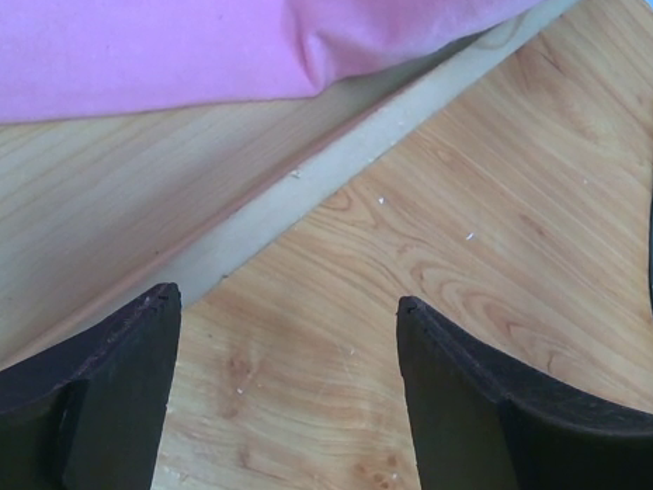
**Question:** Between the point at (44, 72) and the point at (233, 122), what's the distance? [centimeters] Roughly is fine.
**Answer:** I get 8 centimeters.

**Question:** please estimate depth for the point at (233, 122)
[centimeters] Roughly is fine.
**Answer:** Close to 24 centimeters.

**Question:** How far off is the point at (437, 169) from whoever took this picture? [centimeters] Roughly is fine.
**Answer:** 31 centimeters or so.

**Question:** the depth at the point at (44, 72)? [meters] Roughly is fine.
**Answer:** The camera is 0.19 meters from the point at (44, 72).

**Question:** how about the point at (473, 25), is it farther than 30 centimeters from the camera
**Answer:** no

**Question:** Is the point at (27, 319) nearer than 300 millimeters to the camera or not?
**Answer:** yes

